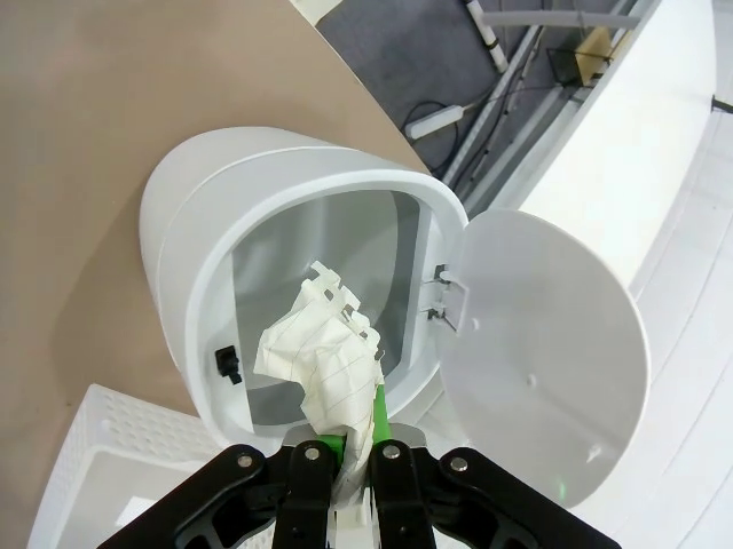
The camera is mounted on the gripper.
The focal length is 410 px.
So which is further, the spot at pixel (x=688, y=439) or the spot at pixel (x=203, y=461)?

The spot at pixel (x=688, y=439) is further away.

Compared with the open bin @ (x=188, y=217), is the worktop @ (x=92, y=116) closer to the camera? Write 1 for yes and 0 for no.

0

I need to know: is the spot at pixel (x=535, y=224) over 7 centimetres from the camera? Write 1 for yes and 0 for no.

1

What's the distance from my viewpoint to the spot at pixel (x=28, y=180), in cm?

Looks like 17.0 centimetres.

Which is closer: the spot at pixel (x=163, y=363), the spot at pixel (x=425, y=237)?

I'd say the spot at pixel (x=425, y=237).

